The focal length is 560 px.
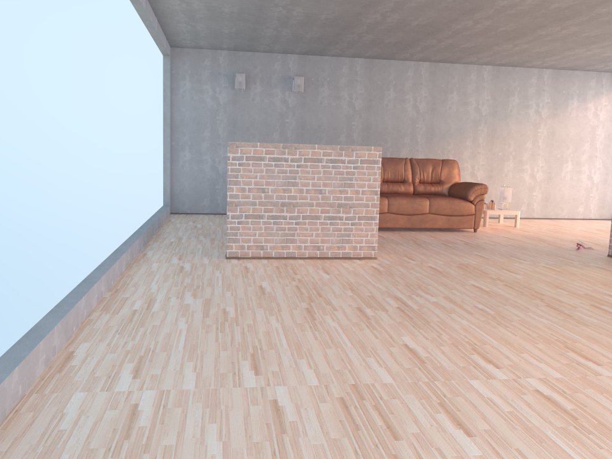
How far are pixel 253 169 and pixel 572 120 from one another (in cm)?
666

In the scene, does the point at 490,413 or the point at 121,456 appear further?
the point at 490,413

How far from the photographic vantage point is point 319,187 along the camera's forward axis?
5.13 metres

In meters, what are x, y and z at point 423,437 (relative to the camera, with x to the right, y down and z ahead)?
(0.41, 0.72, 1.96)

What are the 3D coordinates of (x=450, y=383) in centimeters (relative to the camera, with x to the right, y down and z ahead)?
(63, 67, 244)

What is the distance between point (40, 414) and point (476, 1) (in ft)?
16.7

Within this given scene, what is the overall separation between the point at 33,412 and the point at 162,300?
1594mm

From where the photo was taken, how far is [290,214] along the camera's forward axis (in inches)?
202

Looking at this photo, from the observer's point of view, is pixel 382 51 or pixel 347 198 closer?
pixel 347 198

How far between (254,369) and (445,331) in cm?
120

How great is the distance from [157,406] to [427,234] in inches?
217

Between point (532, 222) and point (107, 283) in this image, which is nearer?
point (107, 283)

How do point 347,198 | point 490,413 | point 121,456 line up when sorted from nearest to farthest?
point 121,456
point 490,413
point 347,198

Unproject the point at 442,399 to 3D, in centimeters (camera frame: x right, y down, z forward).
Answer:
(55, 69, 227)

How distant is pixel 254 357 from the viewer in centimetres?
267

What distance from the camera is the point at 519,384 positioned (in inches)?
96.3

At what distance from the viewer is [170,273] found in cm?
440

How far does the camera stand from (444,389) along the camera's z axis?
2360 millimetres

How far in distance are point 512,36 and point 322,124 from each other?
9.98ft

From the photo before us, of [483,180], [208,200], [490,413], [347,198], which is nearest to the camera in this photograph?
[490,413]

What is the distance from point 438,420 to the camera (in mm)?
2080

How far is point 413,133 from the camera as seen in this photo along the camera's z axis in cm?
894

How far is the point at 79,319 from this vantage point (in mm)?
3049
